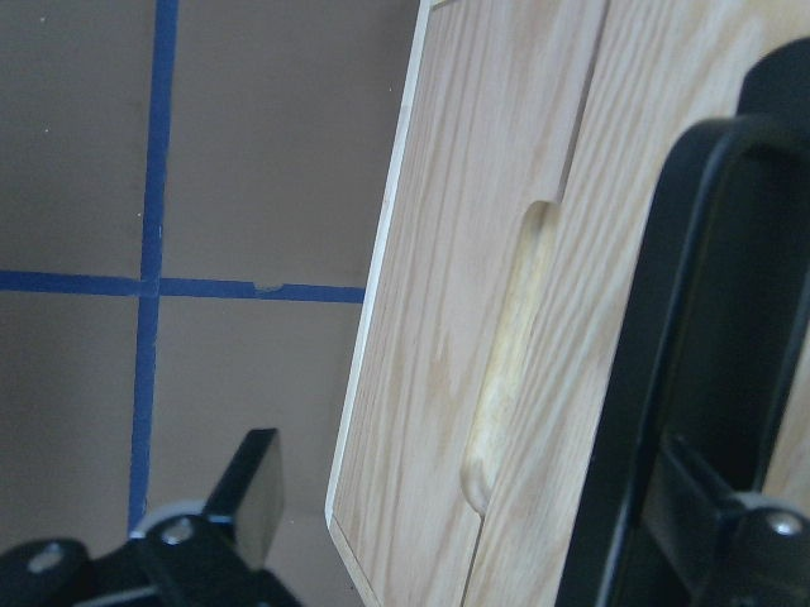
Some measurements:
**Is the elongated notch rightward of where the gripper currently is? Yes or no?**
yes

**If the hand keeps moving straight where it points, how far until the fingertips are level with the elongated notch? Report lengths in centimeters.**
6.8 cm

